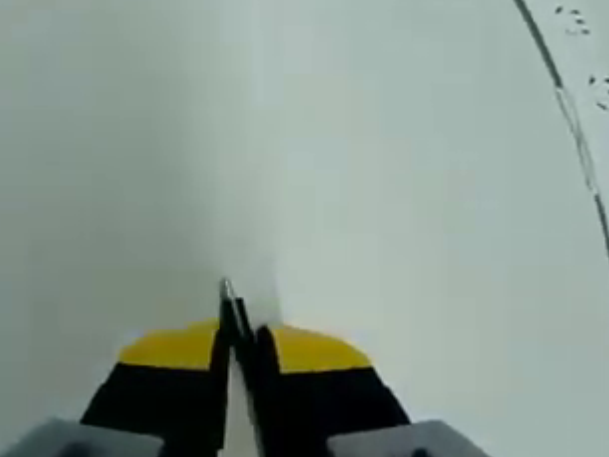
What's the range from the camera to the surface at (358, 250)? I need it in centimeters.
14 cm

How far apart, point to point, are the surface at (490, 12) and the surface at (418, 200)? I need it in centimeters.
11 cm

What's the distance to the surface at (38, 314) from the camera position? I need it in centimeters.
12 cm

